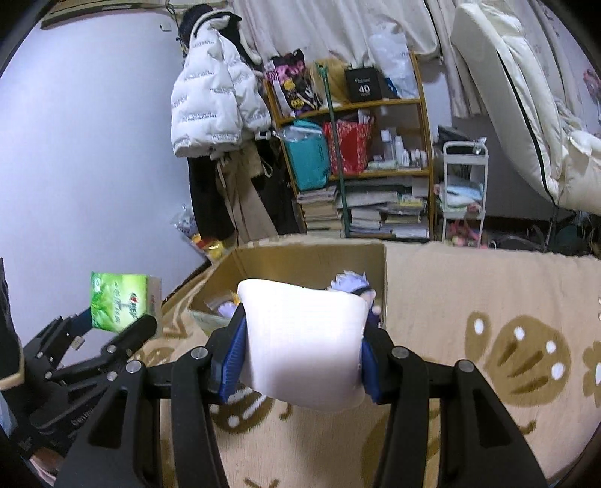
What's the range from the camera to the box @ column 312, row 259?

It's about 35.0 cm away.

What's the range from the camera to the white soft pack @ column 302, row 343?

It's about 9.1 cm away.

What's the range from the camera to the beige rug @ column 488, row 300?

It's about 28.5 cm away.

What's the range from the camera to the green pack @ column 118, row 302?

It's about 14.5 cm away.

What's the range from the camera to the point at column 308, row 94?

It's about 92.7 cm away.

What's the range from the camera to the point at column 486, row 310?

It's about 27.1 cm away.

